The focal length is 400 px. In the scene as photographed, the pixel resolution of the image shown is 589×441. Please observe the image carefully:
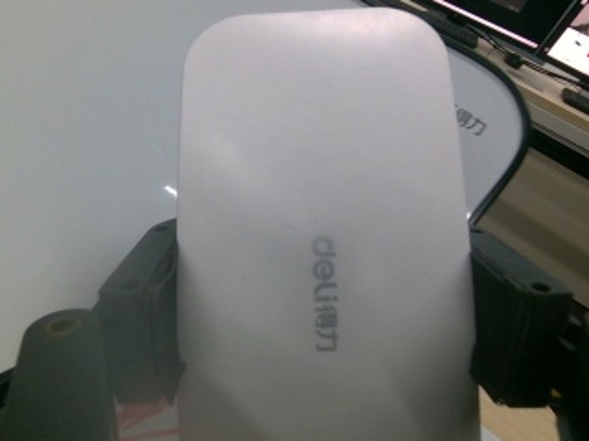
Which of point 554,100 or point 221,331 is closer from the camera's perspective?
point 221,331

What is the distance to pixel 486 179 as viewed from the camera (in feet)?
0.484

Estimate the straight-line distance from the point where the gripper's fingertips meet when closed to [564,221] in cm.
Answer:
146.3

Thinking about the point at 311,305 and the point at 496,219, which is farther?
the point at 496,219

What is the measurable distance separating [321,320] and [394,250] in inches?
0.81

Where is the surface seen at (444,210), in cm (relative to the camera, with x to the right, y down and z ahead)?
(3.1, -0.2, 8.3)

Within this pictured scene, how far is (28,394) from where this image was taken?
5.0cm

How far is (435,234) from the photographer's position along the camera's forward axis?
0.083m

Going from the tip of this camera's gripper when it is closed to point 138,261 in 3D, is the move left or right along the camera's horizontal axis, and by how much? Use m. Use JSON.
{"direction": "left", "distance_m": 0.035}

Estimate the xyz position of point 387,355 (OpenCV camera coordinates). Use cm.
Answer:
(1.9, 2.7, 8.1)

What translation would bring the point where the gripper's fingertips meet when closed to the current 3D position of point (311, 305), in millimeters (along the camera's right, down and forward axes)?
(0, 11, -32)

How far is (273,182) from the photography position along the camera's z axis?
0.082m

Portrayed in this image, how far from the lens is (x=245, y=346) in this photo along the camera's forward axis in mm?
81

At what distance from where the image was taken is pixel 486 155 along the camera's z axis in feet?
0.487

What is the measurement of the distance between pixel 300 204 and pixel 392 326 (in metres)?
0.031

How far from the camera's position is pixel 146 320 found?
70mm

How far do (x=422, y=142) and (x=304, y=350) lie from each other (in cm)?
4.9

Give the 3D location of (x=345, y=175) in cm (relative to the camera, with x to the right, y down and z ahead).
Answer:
(1.0, -0.9, 8.3)

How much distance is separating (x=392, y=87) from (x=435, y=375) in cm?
6.0

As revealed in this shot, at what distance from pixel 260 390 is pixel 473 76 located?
0.135m

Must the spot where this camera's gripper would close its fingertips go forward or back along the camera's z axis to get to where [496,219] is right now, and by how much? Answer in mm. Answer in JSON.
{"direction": "forward", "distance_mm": 1281}

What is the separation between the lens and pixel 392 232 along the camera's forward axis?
0.082m

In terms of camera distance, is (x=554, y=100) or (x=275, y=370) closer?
(x=275, y=370)

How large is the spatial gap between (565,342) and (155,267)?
0.074m

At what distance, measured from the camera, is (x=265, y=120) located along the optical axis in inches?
3.31
